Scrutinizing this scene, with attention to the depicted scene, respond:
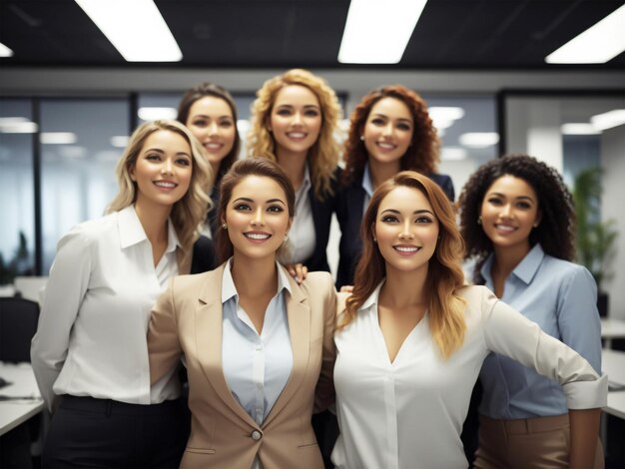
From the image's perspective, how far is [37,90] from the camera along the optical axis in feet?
21.0

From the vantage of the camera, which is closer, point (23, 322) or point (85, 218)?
point (23, 322)

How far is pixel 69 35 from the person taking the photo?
5387mm

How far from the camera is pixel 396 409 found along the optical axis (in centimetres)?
173

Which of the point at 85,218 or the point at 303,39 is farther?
the point at 85,218

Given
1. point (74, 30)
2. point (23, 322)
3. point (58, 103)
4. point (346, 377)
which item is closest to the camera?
point (346, 377)

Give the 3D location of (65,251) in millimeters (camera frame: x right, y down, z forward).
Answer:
(-892, 63, 1947)

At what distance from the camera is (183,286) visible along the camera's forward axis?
1893 millimetres

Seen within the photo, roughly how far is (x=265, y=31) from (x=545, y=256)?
396 cm

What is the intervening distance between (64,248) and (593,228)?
6.65m

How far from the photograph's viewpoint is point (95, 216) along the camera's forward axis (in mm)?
6887

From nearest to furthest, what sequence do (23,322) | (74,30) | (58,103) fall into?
(23,322)
(74,30)
(58,103)

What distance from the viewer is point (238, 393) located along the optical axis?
69.6 inches

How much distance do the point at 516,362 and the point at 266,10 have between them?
12.7 ft

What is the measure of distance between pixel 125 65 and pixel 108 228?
4878 mm

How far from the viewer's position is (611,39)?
17.6 feet

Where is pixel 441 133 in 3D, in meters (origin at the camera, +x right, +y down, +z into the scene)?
(1.69, -1.33, 7.07)

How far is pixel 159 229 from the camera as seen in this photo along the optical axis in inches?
85.4

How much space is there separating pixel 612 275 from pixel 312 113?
6001mm

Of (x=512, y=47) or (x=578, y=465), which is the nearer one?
(x=578, y=465)

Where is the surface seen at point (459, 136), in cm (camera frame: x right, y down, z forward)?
(192, -129, 705)

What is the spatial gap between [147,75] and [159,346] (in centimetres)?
515

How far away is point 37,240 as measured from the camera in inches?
257
